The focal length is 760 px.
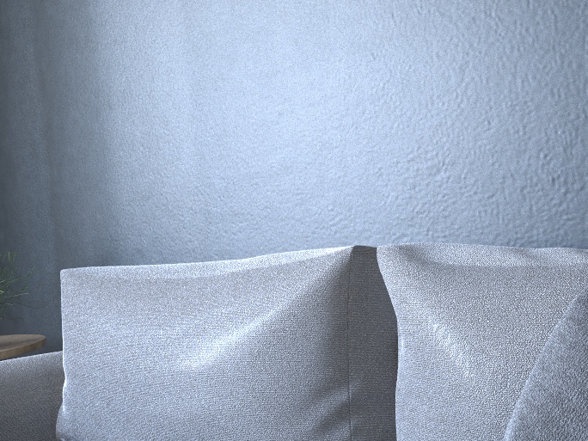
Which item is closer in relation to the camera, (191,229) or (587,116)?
(587,116)

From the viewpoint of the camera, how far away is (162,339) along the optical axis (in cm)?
134

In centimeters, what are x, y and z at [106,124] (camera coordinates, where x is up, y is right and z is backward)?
(26, -52, -209)

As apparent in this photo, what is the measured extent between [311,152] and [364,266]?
488 millimetres

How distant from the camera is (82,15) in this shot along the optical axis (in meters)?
2.14

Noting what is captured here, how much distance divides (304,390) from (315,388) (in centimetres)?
2

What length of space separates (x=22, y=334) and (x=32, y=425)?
0.70 metres

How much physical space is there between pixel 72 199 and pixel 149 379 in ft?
3.38

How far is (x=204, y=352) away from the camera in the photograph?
1.26m

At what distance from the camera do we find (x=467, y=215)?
4.42 ft

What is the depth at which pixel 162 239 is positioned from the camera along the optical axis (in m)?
1.95

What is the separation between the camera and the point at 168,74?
1898 millimetres

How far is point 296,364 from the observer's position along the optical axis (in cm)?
116

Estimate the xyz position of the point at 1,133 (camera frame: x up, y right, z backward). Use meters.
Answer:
(0.29, -0.96, -2.51)

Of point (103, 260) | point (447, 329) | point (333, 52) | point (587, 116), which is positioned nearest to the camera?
point (447, 329)

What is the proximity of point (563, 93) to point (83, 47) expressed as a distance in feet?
4.64

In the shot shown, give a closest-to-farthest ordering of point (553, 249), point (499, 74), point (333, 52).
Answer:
point (553, 249) → point (499, 74) → point (333, 52)

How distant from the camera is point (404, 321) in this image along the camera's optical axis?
3.34ft

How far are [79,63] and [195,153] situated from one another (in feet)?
1.88

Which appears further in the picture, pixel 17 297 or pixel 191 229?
pixel 17 297

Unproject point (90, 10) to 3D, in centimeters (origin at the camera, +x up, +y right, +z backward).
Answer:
(58, -57, -212)

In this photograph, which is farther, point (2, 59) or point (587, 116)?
point (2, 59)

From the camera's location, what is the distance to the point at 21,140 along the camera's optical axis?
2.42 m
